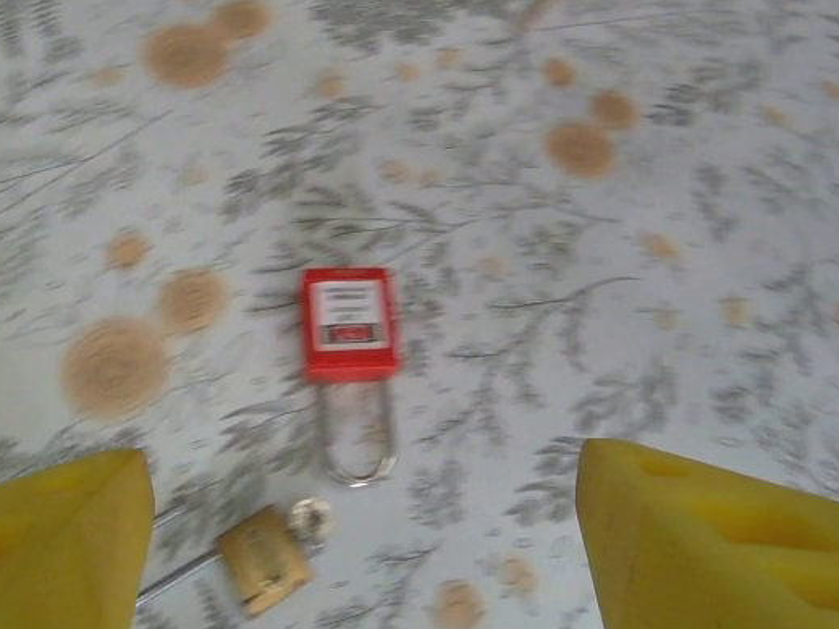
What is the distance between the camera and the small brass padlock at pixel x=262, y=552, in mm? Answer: I'd say 223 mm.
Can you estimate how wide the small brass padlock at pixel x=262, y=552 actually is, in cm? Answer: Close to 2.6 cm.
